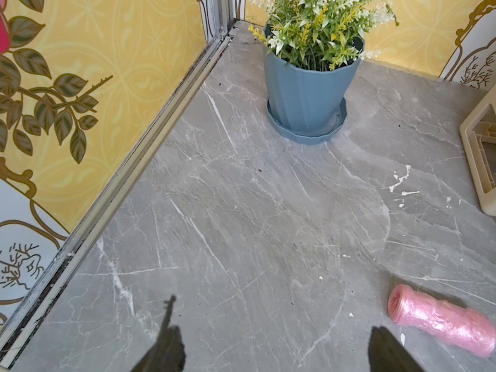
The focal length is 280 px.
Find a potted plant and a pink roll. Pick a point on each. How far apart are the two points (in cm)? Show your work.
Potted plant: pixel (318, 25), depth ≈ 30.5 cm
Pink roll: pixel (458, 325), depth ≈ 28.9 cm
Gap in the image plane ≈ 33.4 cm
Depth gap = 30.5 − 28.9 = 1.6 cm
Distance = √(gap in the image plane² + depth gap²) = √(33.4² + 1.6²) = 33.4 cm
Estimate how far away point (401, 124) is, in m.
0.471
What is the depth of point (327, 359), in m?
0.296
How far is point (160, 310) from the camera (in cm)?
30.9
